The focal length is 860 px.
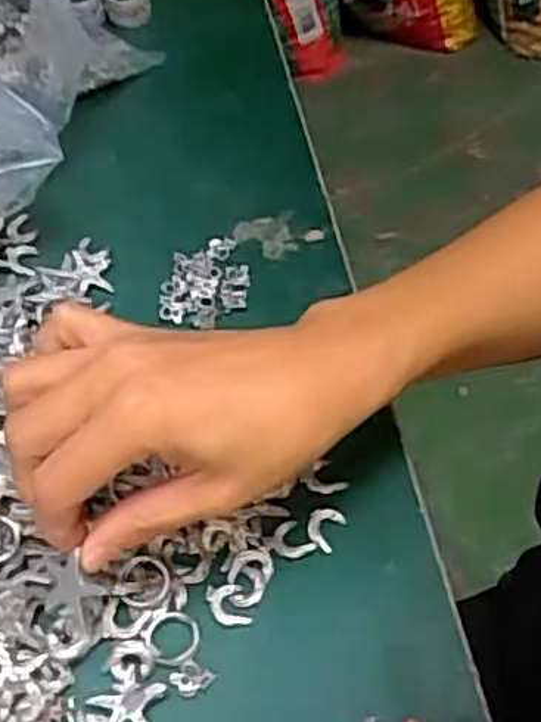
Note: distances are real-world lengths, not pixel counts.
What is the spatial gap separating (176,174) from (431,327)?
0.24 metres

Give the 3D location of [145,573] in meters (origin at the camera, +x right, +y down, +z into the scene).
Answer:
(-0.050, 0.087, 0.348)

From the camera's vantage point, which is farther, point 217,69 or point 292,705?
point 217,69

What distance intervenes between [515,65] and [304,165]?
1400mm

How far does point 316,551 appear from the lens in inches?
13.98

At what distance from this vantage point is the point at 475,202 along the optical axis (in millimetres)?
1517

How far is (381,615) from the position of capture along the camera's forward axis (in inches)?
13.42

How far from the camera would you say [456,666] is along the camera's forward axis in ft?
1.06

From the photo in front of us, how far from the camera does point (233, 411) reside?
0.926 ft

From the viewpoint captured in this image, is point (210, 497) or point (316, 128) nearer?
point (210, 497)

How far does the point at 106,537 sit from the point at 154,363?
0.06 meters

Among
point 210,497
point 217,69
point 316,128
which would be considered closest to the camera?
point 210,497

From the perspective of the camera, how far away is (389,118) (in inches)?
65.57

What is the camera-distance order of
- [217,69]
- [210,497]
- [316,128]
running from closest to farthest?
1. [210,497]
2. [217,69]
3. [316,128]

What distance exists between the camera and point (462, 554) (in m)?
1.11

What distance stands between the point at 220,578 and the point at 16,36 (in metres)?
0.35

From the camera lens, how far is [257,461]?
0.29m

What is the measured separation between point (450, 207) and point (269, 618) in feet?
4.15

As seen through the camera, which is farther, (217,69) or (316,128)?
(316,128)

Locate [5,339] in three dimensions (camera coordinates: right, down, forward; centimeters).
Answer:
(-12.5, -0.8, 43.5)

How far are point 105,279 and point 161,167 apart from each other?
87 mm

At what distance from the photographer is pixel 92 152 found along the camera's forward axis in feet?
1.65

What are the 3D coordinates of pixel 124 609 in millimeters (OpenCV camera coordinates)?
(-58, 100, 343)
